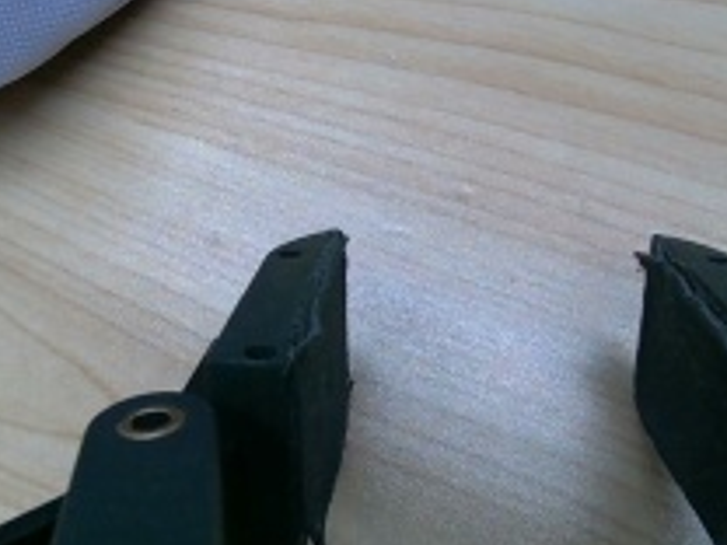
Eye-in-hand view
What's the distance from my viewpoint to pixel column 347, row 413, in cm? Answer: 10.6 cm
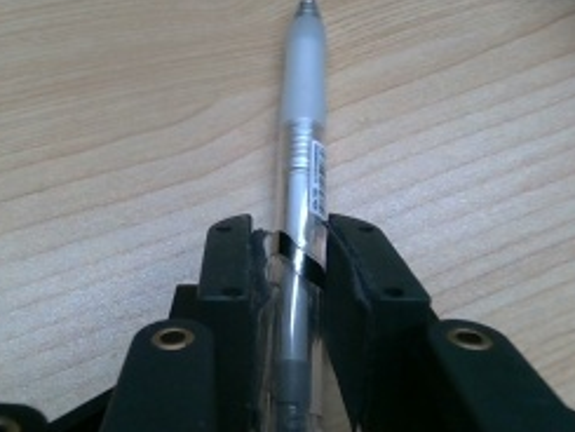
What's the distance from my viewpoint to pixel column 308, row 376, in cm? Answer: 8.8 cm
